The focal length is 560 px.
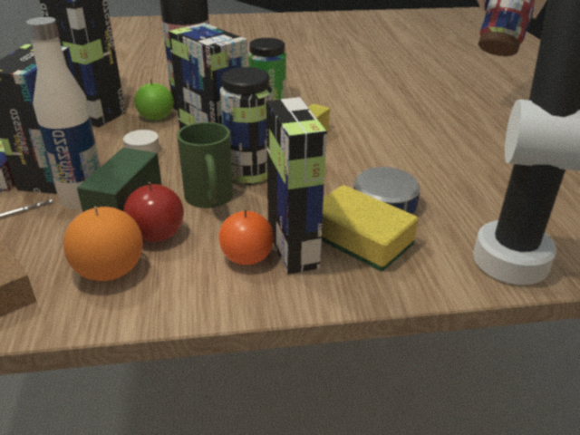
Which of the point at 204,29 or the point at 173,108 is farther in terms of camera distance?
the point at 173,108

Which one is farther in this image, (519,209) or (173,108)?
(173,108)

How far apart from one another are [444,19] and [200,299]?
1.176 metres

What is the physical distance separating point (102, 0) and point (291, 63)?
434 mm

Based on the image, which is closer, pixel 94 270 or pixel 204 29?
pixel 94 270

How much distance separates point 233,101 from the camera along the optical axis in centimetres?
70.5

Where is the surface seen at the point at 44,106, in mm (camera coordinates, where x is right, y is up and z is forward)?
(-283, 128, 645)

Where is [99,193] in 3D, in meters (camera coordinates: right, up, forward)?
(-0.223, 0.028, 0.652)

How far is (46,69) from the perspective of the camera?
632 millimetres

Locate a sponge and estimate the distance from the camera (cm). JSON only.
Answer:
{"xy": [366, 227], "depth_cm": 63.0}

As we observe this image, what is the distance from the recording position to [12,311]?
570 mm

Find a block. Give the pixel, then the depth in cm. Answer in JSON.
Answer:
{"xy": [120, 178], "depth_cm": 67.3}

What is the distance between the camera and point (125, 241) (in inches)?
22.79

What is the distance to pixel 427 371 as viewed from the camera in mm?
1383

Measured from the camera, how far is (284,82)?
3.137 ft

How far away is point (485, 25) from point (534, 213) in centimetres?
41.9

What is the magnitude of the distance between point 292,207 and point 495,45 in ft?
1.663

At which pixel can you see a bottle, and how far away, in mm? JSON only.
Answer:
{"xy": [62, 114], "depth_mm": 650}

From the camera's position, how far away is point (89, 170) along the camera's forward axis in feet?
2.310

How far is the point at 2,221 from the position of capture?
0.700 metres
